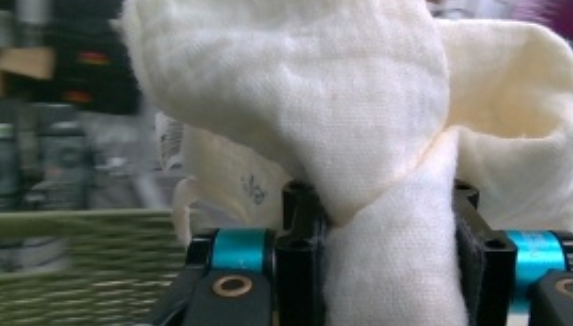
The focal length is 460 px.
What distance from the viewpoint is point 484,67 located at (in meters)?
0.124

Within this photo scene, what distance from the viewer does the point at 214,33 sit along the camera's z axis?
97 millimetres

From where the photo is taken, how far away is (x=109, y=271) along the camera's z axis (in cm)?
36.2

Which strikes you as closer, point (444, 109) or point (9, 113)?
point (444, 109)

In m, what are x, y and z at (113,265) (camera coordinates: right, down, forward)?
(-0.130, 0.078, 0.361)

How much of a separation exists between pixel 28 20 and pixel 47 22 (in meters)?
0.095

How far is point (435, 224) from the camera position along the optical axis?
82 mm

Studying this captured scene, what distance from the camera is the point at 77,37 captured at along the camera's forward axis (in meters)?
2.592

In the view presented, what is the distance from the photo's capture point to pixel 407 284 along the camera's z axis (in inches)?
3.00

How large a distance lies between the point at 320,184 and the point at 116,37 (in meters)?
2.811

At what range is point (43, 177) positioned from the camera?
1.573 metres

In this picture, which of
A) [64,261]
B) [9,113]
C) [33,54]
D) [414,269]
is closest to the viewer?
[414,269]

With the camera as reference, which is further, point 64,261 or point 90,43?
point 90,43

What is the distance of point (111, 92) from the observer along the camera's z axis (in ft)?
8.989

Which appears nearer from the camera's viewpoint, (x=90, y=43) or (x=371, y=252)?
(x=371, y=252)

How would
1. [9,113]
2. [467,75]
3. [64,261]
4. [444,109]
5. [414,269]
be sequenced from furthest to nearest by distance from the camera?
[9,113], [64,261], [467,75], [444,109], [414,269]

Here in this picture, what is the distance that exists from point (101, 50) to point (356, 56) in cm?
280.2

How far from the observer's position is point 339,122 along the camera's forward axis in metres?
0.090

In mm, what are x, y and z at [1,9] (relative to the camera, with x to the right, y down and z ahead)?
(-1484, -798, 2618)

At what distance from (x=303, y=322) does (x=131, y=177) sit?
82.23 inches

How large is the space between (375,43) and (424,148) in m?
0.023

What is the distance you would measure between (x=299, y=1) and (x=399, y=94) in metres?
0.028

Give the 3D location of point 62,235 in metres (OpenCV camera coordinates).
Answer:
(-0.156, 0.052, 0.338)
